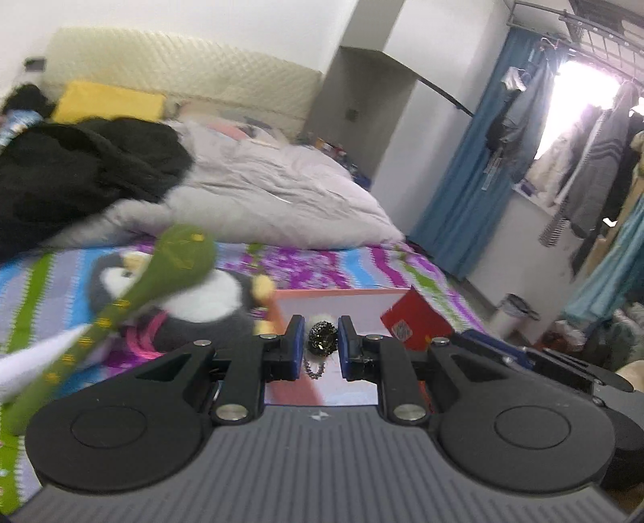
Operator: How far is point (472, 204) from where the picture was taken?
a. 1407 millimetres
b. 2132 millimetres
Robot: b. 2132 millimetres
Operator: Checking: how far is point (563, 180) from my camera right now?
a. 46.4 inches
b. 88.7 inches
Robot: a. 46.4 inches
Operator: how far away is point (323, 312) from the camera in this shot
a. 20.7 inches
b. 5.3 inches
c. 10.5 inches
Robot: a. 20.7 inches
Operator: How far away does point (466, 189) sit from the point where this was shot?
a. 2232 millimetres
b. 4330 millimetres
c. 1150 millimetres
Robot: a. 2232 millimetres
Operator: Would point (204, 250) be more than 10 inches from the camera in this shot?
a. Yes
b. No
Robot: a. Yes
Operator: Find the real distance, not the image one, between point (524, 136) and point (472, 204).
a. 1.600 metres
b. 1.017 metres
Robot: b. 1.017 metres
